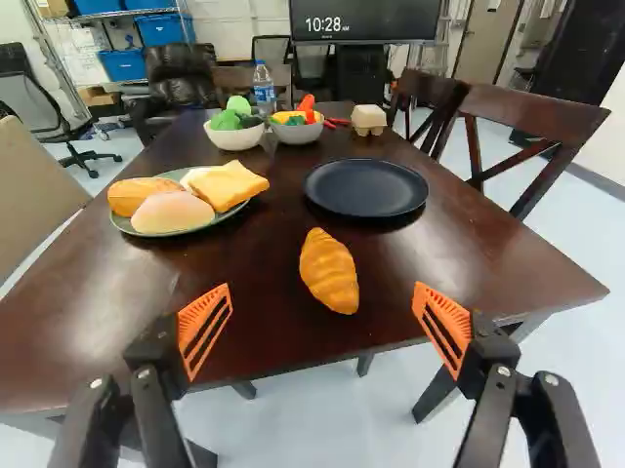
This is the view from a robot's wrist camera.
**Depth estimate for the spot at pixel 215,60, please. Answer in m.**
2.410

**Depth estimate for the croissant at 329,272, please. Answer in m.**
0.270

**Depth estimate for the dark plate at 366,188, please. Answer in m.**
0.493

**Depth estimate for the bottle at 265,90, please. Answer in m.**
0.639

**Depth estimate for the table at 265,332, please. Answer in m.**
0.256

**Depth estimate for the spot at pixel 527,177, please. Answer in m.**
2.141

